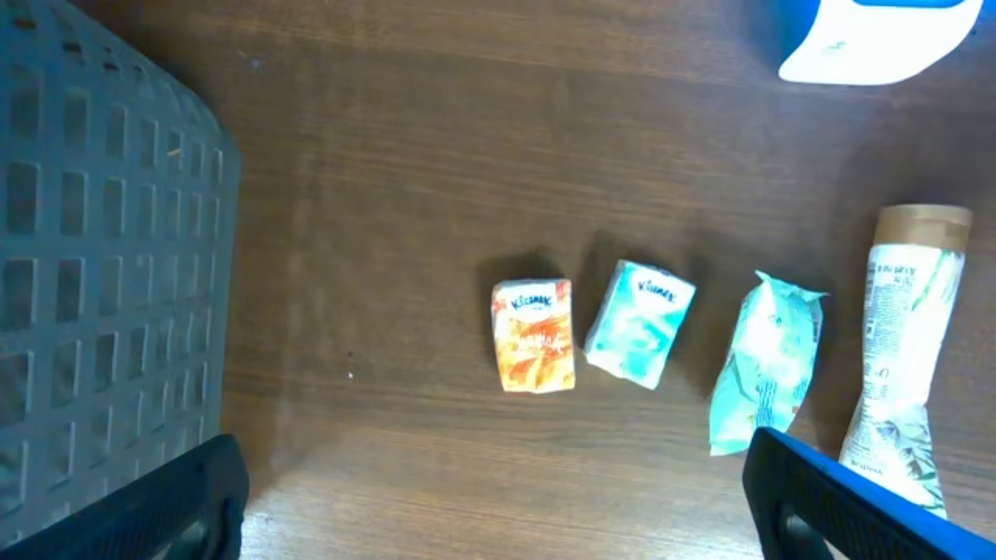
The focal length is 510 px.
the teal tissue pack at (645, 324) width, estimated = 5.2 centimetres.
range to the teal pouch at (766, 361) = 32.2 centimetres.
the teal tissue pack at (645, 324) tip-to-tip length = 7.8 centimetres.
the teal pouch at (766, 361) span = 11.6 centimetres.
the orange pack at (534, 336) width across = 5.3 centimetres.
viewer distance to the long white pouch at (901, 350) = 31.7 centimetres.
